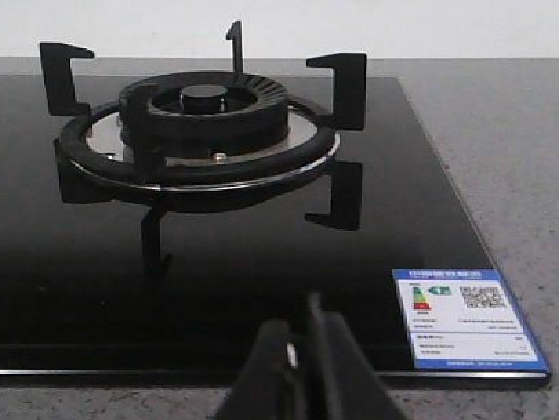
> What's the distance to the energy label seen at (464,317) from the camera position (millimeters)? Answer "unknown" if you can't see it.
about 264 mm
